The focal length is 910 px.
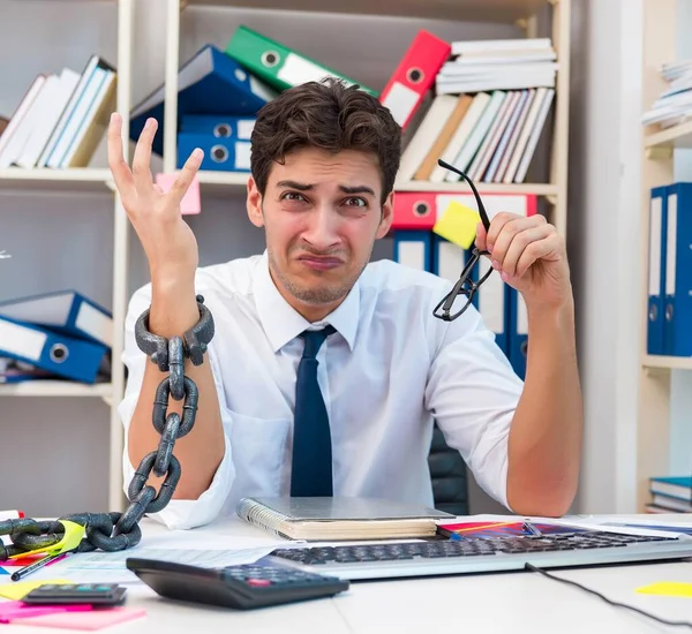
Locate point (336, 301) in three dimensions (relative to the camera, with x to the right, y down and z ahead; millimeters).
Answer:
(-18, -28, 1629)

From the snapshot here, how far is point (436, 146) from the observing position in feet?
7.53

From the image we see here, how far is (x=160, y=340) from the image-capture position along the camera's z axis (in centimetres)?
103

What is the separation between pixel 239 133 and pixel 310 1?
466 mm

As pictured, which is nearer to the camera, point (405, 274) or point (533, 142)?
point (405, 274)

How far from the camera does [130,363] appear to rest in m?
1.44

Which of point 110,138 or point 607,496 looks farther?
point 607,496

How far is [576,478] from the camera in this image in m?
1.41

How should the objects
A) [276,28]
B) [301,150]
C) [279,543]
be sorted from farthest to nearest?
[276,28], [301,150], [279,543]

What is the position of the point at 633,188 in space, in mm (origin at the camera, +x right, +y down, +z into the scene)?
(661, -296, 2090)

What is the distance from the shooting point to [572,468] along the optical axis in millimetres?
1399

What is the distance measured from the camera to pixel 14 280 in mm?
2488

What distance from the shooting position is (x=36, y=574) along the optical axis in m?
0.84

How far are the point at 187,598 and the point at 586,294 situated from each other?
1.80 m

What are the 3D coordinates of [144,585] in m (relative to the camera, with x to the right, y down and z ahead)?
(-0.18, 0.23, 0.79)

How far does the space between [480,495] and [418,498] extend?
0.92 m

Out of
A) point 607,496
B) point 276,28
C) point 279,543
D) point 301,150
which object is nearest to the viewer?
point 279,543

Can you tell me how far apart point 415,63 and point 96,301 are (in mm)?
1065

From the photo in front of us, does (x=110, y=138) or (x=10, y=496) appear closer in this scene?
(x=110, y=138)

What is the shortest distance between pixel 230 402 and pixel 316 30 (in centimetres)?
138

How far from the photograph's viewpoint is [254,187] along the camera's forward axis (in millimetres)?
1739

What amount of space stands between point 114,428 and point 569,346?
1.21 meters

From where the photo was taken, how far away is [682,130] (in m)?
1.89
